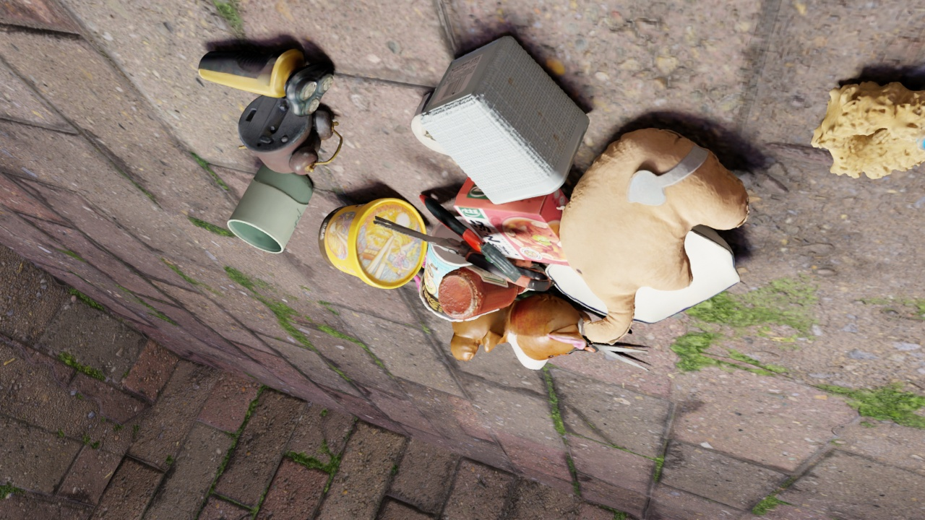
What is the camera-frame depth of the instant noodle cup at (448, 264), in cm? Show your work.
Opposite edges: (445, 226), (442, 318)
Physical span parallel to the image plane ≈ 12.1 cm
Span in pixels = √((445 - 442)² + (318 - 226)²) = 92 px
Focal length ≈ 660 px
Distance = focal length × physical span / span in pixels = 660 × 12.1 / 92 = 86.8 cm
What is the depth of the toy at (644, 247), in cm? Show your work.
Opposite edges: (732, 172), (584, 337)
Physical span parallel to the image plane ≈ 20.7 cm
Span in pixels = √((732 - 584)² + (337 - 172)²) = 222 px
Distance = focal length × physical span / span in pixels = 660 × 20.7 / 222 = 61.5 cm
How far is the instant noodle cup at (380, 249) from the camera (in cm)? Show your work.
Opposite edges: (319, 244), (427, 244)
Physical span parallel to the image plane ≈ 14.7 cm
Span in pixels = 427 - 319 = 108 px
Distance = focal length × physical span / span in pixels = 660 × 14.7 / 108 = 89.8 cm
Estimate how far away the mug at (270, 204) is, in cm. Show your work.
Opposite edges: (293, 173), (254, 247)
Physical span parallel to the image plane ≈ 11.6 cm
Span in pixels = √((293 - 254)² + (247 - 173)²) = 84 px
Distance = focal length × physical span / span in pixels = 660 × 11.6 / 84 = 91.1 cm
